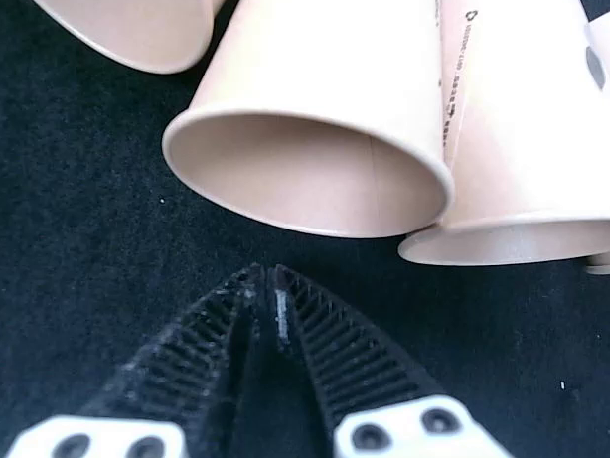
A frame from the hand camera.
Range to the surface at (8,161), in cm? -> Depth: 13.8 cm.
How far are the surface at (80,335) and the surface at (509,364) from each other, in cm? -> approx 15.6 cm
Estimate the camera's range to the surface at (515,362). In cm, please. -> Around 18.1 cm.
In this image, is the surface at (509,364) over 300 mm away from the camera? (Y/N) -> N
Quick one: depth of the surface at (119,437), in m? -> About 0.076 m.
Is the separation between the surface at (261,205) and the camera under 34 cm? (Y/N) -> Y
